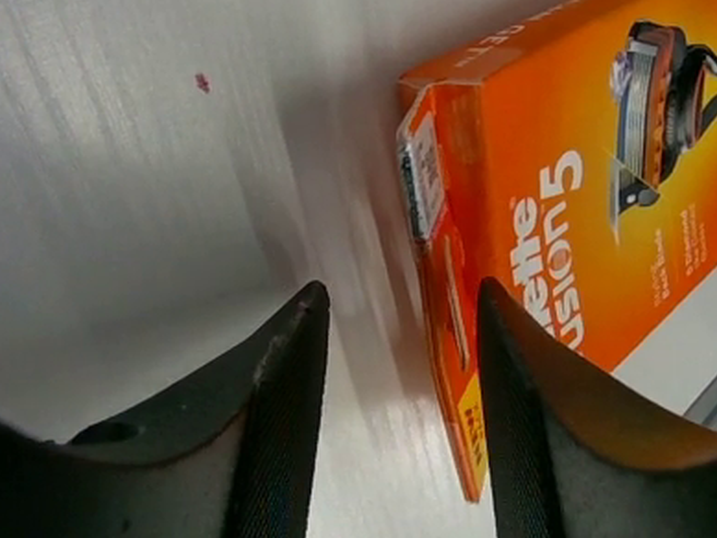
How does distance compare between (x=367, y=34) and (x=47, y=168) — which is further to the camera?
(x=367, y=34)

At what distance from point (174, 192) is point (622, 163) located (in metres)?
0.116

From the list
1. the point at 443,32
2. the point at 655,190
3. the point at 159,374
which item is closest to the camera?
the point at 159,374

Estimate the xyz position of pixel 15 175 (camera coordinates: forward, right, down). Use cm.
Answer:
(11.5, -5.4, -1.5)

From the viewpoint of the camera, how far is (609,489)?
4.7cm

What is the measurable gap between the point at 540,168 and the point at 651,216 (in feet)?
0.186

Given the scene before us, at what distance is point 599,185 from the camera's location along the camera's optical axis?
0.590 feet

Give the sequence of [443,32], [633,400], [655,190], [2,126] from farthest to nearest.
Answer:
1. [655,190]
2. [443,32]
3. [2,126]
4. [633,400]

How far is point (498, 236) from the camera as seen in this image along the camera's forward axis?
15.5 centimetres

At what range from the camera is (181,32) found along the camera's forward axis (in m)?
0.125

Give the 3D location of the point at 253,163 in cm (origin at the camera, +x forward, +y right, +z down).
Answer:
(14.1, -2.0, -2.1)

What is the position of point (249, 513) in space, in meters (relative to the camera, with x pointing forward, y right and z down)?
(0.074, -0.011, 0.024)

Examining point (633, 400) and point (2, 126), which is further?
point (2, 126)

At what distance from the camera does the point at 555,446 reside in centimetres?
7.2

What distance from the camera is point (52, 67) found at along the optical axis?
11.4 cm

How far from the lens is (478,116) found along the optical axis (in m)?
0.143

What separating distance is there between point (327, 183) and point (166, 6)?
49mm

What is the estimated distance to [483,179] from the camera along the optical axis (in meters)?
0.149

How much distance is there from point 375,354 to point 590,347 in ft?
0.199

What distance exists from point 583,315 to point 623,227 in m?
0.027

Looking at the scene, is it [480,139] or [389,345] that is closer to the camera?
[480,139]

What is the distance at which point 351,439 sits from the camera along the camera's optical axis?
0.179m

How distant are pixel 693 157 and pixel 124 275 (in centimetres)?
16.3
